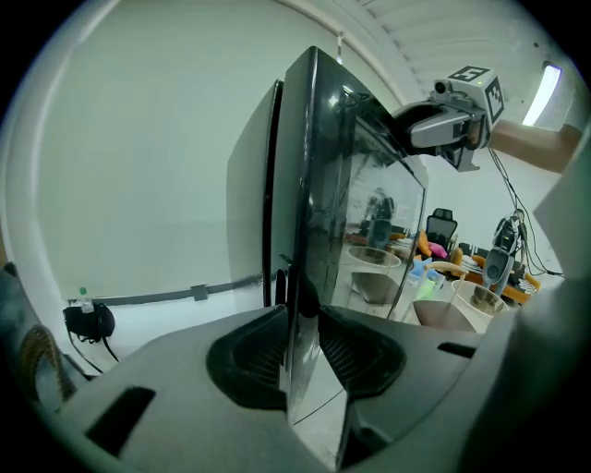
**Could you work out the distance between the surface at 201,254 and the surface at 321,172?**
Somewhere around 29.3in.

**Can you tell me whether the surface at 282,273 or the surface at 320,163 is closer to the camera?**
Closer: the surface at 320,163

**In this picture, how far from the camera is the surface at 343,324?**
It's roughly 2.8in from the lens.

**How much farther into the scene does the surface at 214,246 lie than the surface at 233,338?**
The surface at 214,246 is 23.1in farther back.

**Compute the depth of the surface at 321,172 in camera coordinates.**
Estimated at 3.2in.

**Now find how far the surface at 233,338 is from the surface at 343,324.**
Just about 2.3in.

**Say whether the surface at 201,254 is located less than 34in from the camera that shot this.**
Yes.

